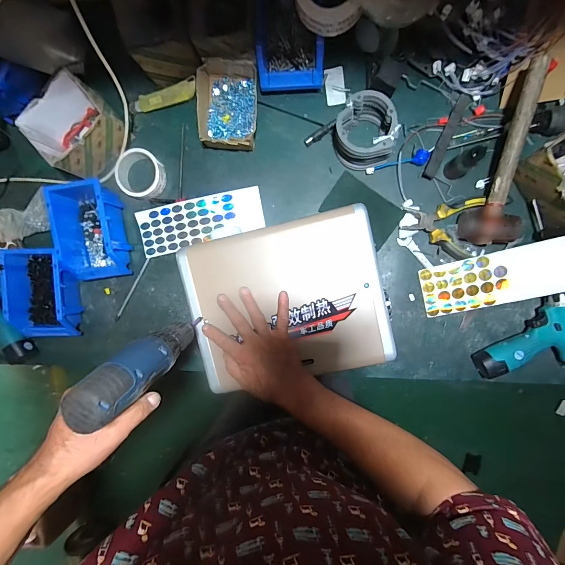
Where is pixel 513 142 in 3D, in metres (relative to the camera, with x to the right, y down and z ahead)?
(0.376, -0.224, 0.511)

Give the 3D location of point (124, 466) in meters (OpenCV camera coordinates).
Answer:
(-0.752, 0.883, 1.415)

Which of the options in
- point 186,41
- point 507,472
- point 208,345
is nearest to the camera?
point 208,345

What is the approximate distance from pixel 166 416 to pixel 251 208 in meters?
1.339

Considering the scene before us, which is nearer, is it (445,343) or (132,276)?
(445,343)

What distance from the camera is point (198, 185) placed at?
25.87 inches

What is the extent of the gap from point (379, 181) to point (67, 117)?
62.6 cm

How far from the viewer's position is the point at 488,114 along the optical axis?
57.4cm

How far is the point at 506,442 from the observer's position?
1504 mm

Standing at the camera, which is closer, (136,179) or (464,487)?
(464,487)

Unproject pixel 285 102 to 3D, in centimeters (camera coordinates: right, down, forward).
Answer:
(0.6, -34.7, 63.2)

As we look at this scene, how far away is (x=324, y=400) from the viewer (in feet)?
1.337

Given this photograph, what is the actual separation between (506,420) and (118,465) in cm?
190.8

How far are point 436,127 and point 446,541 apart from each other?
2.074ft

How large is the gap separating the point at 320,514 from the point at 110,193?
68.8 centimetres

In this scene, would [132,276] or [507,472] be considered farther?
[507,472]

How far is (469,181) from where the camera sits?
58.2 centimetres

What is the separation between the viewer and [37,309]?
2.195 feet

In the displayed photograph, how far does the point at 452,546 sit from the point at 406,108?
65.7cm

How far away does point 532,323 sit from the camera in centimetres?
56.4

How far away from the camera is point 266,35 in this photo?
0.599m

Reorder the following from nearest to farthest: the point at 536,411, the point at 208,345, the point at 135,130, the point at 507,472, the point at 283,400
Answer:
the point at 283,400, the point at 208,345, the point at 135,130, the point at 536,411, the point at 507,472

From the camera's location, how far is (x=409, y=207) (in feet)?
1.979
